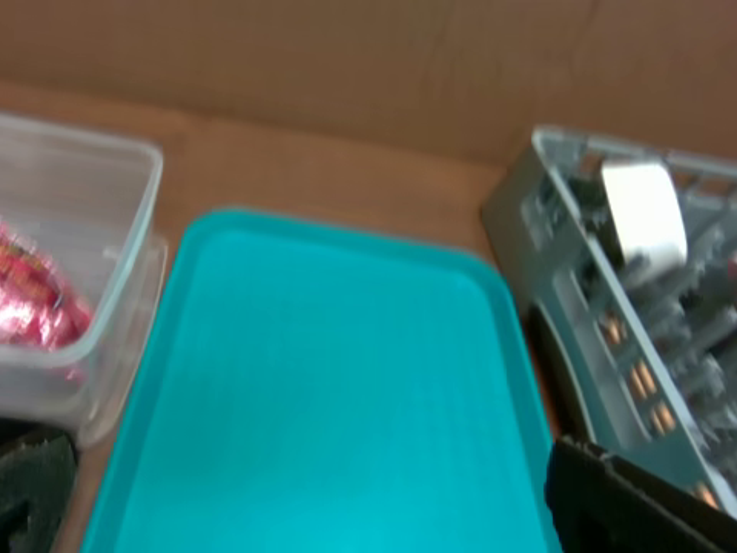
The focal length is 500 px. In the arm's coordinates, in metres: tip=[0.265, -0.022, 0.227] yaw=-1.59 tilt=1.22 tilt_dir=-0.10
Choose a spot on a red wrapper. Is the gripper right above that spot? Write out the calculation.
Red wrapper: pixel (19, 306)
Going straight down, the gripper lands: below the picture
Gap right in the picture ≈ -0.153 m
Gap up in the picture ≈ 0.167 m
Picture right, in the arm's axes = (cos(yaw), sin(yaw)) = (cos(-1.59), sin(-1.59)) = (-0.019, -1.000)
Picture up, in the arm's axes = (-sin(yaw), cos(yaw)) = (1.000, -0.019)
Move = gap right × picture right + gap up × picture up = -0.153 × (-0.019, -1.000) + 0.167 × (1.000, -0.019) = (0.170, 0.150) m
Goal = tip + move = (0.265, -0.022) + (0.170, 0.150) = (0.435, 0.128) m
Length of the move = √(0.170² + 0.150²) = 0.227 m
Lined up (within 0.02 m)? 0.227 ≥ 0.02, so no
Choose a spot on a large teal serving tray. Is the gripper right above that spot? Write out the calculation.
Large teal serving tray: pixel (335, 430)
Going straight down, the gripper lands: below the picture
Gap right in the picture ≈ 0.069 m
Gap up in the picture ≈ 0.121 m
Picture right, in the arm's axes = (cos(yaw), sin(yaw)) = (cos(-1.59), sin(-1.59)) = (-0.019, -1.000)
Picture up, in the arm's axes = (-sin(yaw), cos(yaw)) = (1.000, -0.019)
Move = gap right × picture right + gap up × picture up = 0.069 × (-0.019, -1.000) + 0.121 × (1.000, -0.019) = (0.120, -0.071) m
Goal = tip + move = (0.265, -0.022) + (0.120, -0.071) = (0.385, -0.093) m
Length of the move = √(0.120² + (-0.071)²) = 0.139 m
Lined up (within 0.02 m)? 0.139 ≥ 0.02, so no
